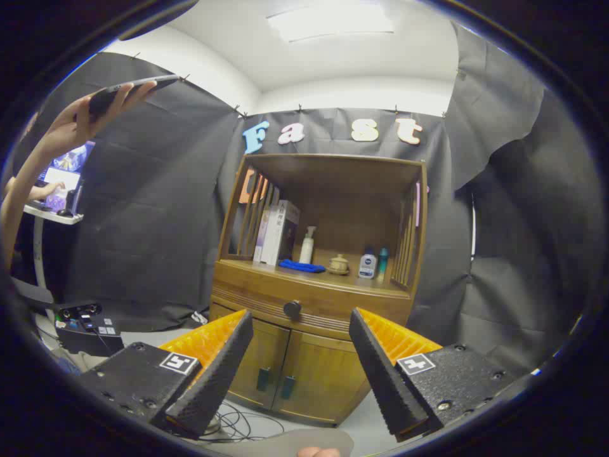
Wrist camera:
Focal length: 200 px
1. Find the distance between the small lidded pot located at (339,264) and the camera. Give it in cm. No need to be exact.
approximately 74cm
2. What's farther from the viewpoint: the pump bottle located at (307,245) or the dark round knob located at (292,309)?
the pump bottle
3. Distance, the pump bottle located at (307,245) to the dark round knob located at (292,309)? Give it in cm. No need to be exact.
approximately 40cm
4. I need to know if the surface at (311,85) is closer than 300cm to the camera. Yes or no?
yes
